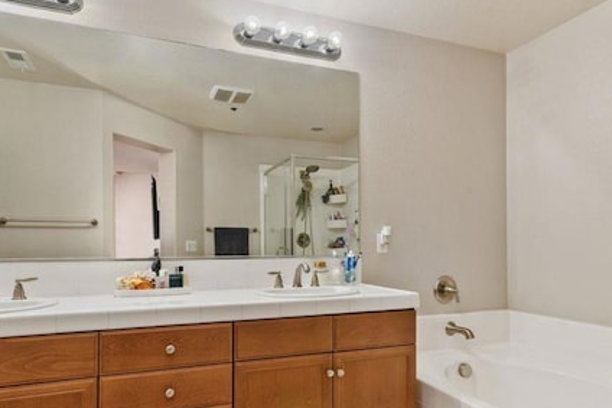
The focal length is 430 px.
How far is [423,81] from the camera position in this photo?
263cm

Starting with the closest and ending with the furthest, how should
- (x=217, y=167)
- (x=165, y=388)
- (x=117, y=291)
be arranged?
(x=165, y=388) → (x=117, y=291) → (x=217, y=167)

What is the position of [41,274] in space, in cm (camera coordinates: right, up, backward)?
(-113, -31, -178)

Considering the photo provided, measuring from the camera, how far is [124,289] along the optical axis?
182cm

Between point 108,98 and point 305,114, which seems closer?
point 108,98

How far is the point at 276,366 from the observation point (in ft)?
5.24

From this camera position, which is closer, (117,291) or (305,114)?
(117,291)

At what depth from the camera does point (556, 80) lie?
8.34 ft

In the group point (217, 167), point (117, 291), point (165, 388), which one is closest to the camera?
point (165, 388)

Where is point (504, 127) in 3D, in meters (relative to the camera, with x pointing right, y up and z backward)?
(1.28, 0.48, -2.83)

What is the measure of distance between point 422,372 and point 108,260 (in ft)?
5.27

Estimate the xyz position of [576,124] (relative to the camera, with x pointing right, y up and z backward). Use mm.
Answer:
(1478, 423, -2407)

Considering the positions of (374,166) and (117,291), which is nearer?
(117,291)

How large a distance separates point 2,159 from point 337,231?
1.59 metres

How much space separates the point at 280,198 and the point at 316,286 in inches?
19.7

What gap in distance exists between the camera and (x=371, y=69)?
98.7 inches

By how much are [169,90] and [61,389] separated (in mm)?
1401

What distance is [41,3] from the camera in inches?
73.3

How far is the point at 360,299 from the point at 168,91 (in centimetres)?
134

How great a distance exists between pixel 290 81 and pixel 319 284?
1100 millimetres

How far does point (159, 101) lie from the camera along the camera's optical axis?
2.09 metres

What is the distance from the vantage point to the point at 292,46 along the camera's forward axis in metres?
2.29

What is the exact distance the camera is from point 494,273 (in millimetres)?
2721
